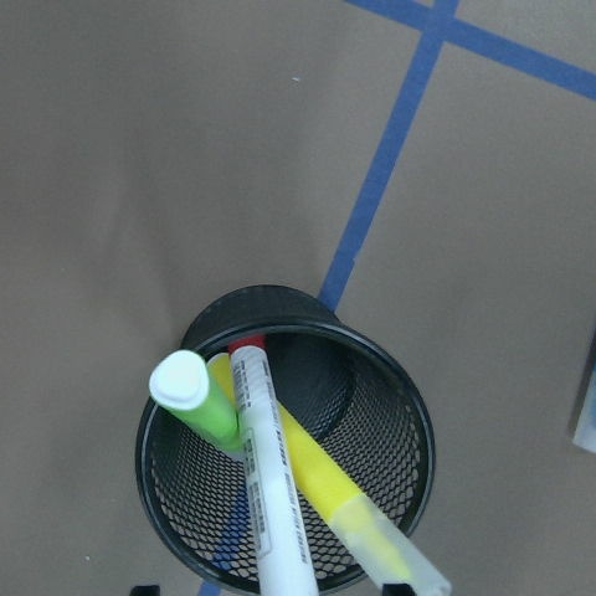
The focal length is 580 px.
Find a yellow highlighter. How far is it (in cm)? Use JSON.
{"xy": [381, 549], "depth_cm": 15.5}
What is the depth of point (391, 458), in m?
0.19
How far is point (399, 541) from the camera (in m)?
0.16
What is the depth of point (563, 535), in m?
0.28
